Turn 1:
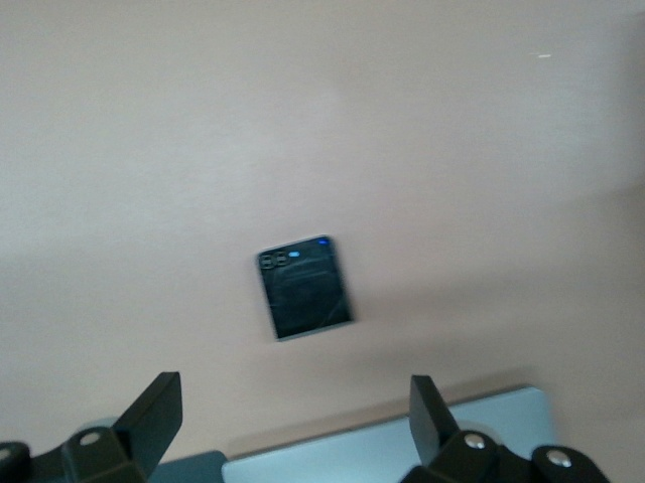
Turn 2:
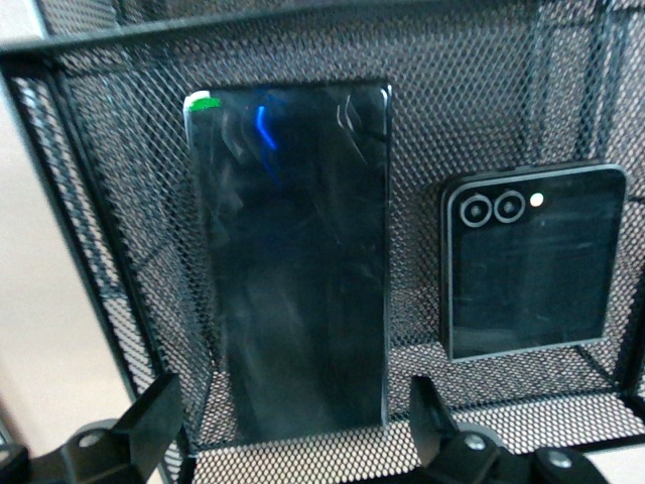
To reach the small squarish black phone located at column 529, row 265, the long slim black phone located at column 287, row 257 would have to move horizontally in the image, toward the right.
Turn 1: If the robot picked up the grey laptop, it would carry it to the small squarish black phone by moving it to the left in the frame.
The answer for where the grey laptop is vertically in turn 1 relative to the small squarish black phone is down.
